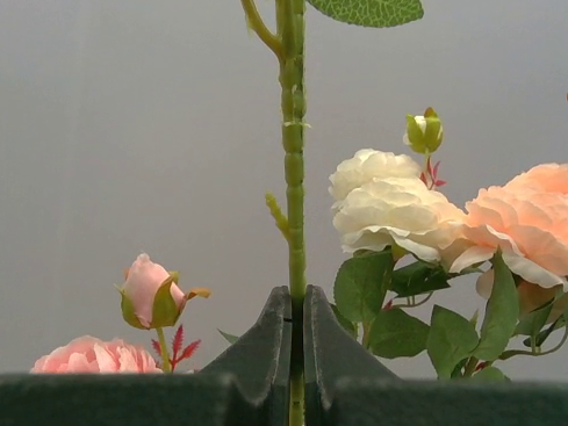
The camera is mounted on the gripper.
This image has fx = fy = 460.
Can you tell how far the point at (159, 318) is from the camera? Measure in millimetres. The depth is 193 millimetres.
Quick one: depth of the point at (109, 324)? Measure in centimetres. 62.7 centimetres, roughly.
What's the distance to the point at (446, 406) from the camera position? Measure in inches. It's about 1.2 inches away.
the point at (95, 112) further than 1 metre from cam No.
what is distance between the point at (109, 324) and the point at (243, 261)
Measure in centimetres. Around 21.0 centimetres.
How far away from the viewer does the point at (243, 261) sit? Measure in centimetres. It's about 59.5 centimetres away.
